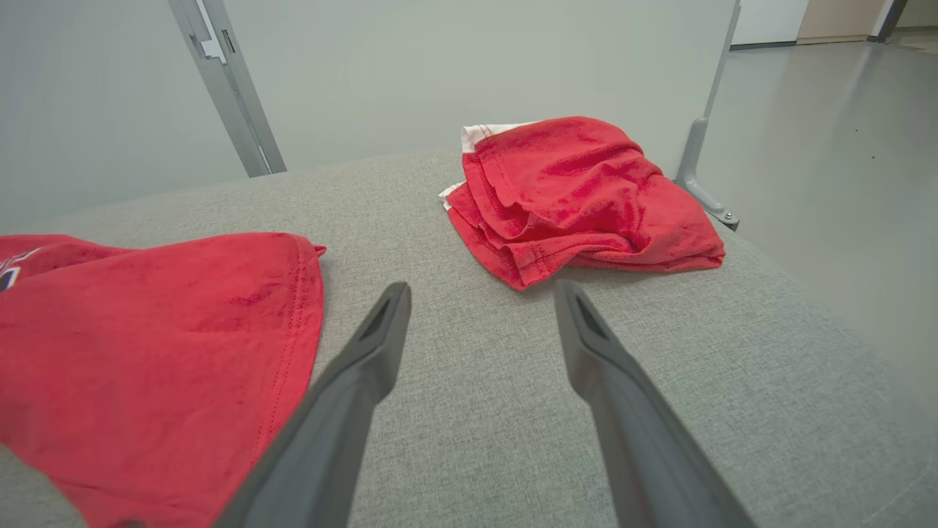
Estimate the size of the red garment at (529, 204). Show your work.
True span ≈ 18.3 cm
Opposite edges: (449, 214), (679, 188)
Apparent span = √((679 - 449)² + (214 - 188)²) = 231 px
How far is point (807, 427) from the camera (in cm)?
17.1
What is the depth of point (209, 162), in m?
0.67
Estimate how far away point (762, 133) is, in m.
1.55
